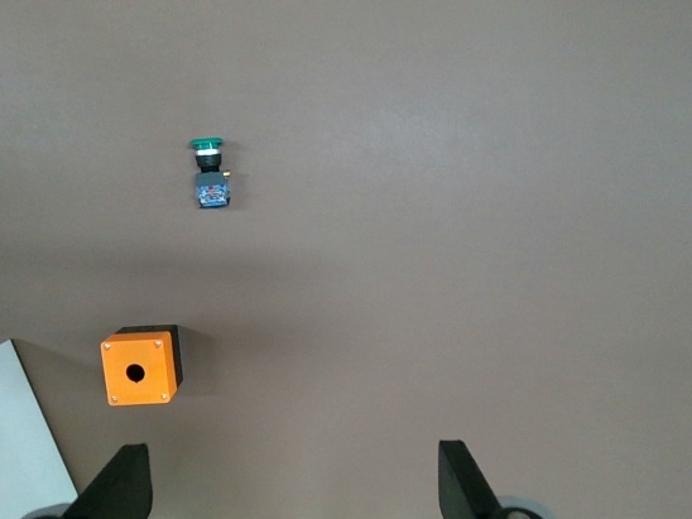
The estimated depth of point x=89, y=188 from the camera is 57.3 cm.
Out of point x=435, y=441 and point x=145, y=461, the one further from the camera is point x=435, y=441.
The scene depth at point x=610, y=121 is 60.0 cm.
The direct distance between point x=47, y=299 and point x=515, y=472 works out to 65.5 cm.
Point x=47, y=299 sits 59.0 cm from the camera.
The estimated depth of point x=97, y=155 from the camera is 56.8 cm.
The distance between the camera and point x=515, y=472 comes out to 66.6 cm.
The distance from point x=97, y=155 to point x=435, y=441 is 55.8 cm.
